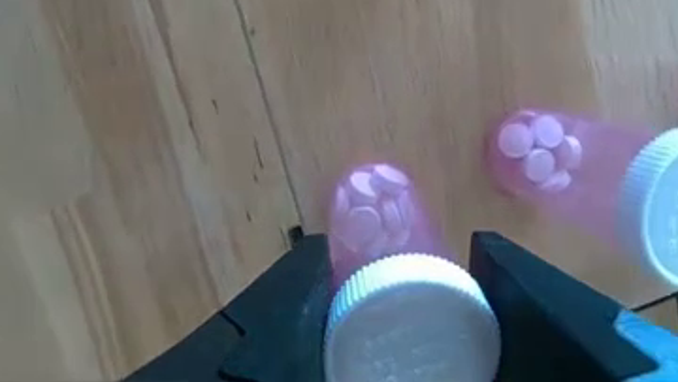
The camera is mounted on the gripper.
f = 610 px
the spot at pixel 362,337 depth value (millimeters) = 86
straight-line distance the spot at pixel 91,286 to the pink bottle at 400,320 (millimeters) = 241
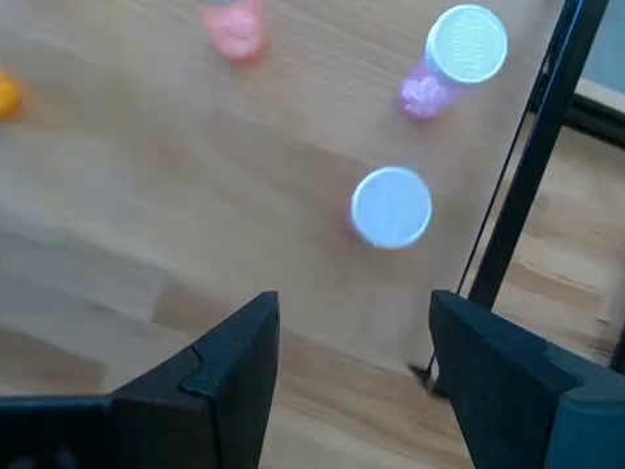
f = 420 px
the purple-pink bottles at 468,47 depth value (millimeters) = 139
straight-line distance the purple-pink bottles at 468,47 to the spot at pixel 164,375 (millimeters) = 135
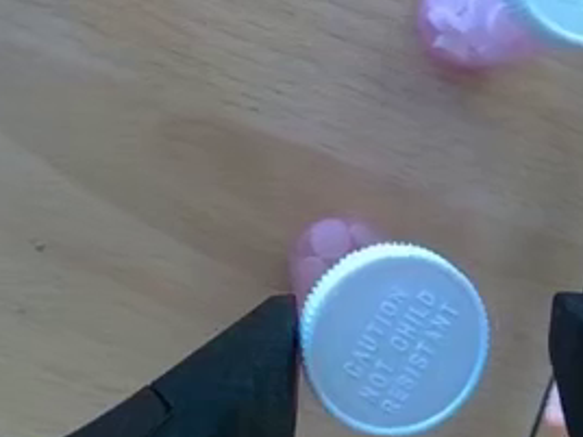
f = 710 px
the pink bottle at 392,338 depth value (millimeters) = 96
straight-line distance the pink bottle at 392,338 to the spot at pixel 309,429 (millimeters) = 74
